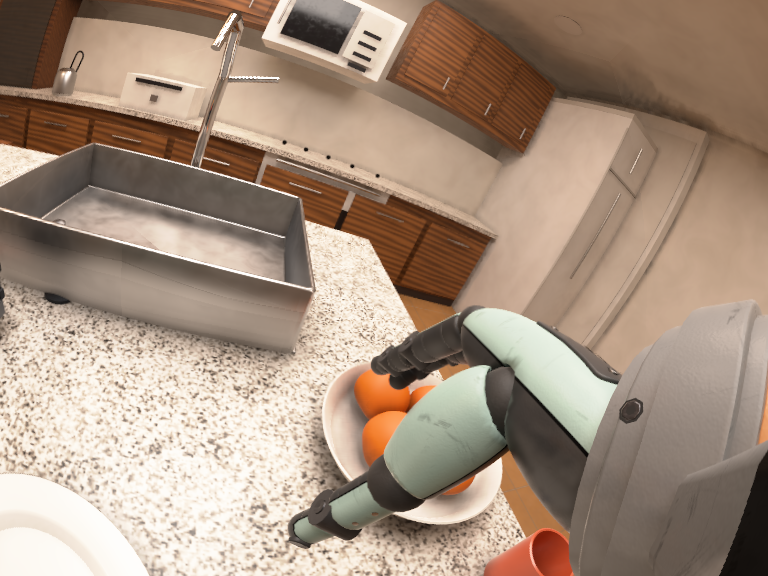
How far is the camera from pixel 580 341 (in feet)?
8.635

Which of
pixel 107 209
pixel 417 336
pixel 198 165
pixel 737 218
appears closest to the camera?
pixel 417 336

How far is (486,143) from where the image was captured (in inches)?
140.99

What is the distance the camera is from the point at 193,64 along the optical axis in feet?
6.608

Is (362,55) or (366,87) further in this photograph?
(366,87)

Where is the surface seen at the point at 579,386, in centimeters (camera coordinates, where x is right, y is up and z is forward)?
(3.8, -1.9, 5.6)

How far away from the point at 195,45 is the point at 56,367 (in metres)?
2.895

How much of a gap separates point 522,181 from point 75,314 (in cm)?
337.0

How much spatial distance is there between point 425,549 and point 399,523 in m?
0.048

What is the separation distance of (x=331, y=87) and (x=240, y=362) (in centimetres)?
272.0

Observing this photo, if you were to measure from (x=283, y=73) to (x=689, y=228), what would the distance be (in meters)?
3.641

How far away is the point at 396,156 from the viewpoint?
2.970m

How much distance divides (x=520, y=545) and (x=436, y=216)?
279.9cm

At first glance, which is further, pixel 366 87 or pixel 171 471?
pixel 366 87

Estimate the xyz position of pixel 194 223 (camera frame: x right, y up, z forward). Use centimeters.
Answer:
(-47.0, 16.0, 72.8)

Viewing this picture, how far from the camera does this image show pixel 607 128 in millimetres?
2121

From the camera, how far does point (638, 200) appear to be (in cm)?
230.3

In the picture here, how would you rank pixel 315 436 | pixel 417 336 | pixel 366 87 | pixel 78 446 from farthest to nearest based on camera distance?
pixel 366 87 > pixel 315 436 > pixel 78 446 > pixel 417 336

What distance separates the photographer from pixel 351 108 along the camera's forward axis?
2620 mm

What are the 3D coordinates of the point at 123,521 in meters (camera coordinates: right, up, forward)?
(-0.252, -0.226, 0.196)

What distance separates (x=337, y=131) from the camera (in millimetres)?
2704

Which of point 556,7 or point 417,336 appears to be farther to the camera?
point 556,7

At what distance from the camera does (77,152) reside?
0.509 meters
